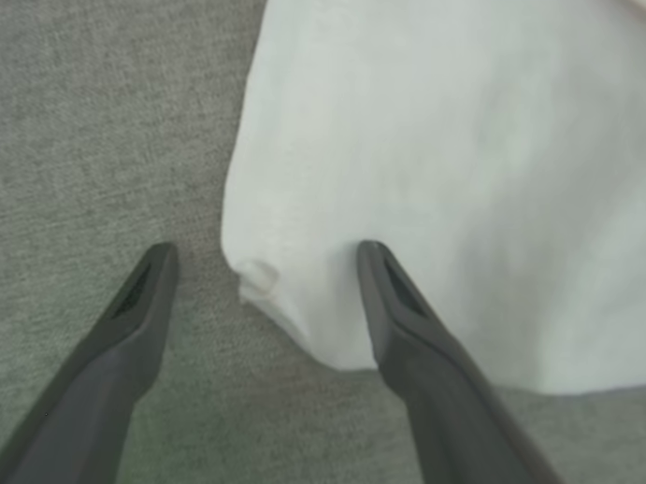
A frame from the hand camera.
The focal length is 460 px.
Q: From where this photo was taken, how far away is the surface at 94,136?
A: 9.7 centimeters
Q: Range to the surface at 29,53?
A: 9.4 centimeters
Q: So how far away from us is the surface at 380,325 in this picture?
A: 8.8 centimeters
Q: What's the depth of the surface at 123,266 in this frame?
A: 9.9 centimeters
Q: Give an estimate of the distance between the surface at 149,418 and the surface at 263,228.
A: 5.1 centimeters
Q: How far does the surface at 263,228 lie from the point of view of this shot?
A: 10.4 centimeters
